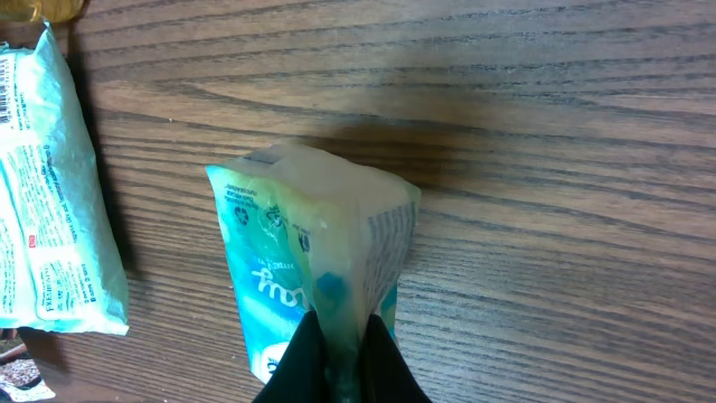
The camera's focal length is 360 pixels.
I need the actual distance from pixel (310, 109) to pixel (669, 48), not the on-screen one. I need it in centimeters.
Answer:
11.2 cm
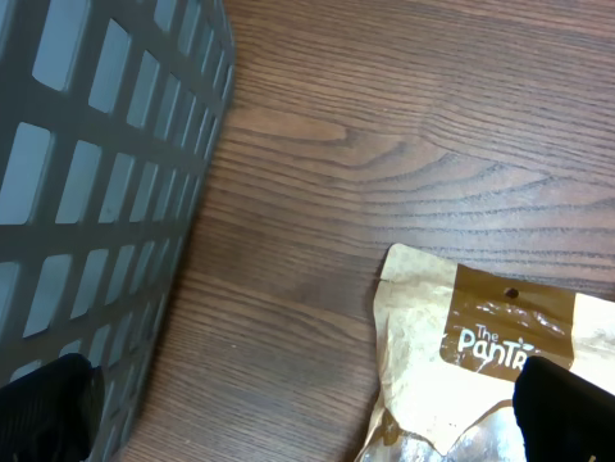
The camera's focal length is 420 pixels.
I need the actual distance from pixel (5, 345) to pixel (36, 272), not the on-screen one. I need it in centimeters.
Answer:
2.3 cm
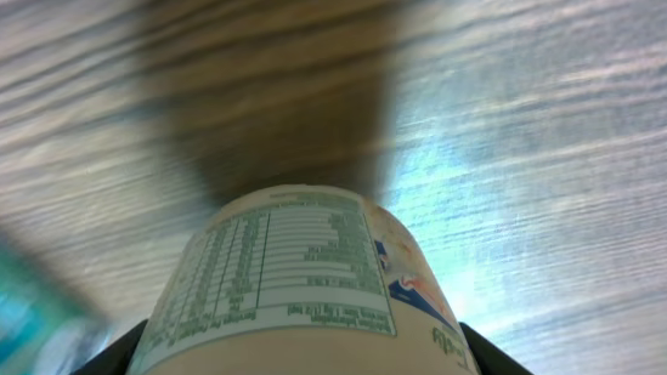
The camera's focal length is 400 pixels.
I need the actual distance from pixel (512, 12) to pixel (50, 282), not the on-screen one. I need it in centimeters.
Answer:
17.1 cm
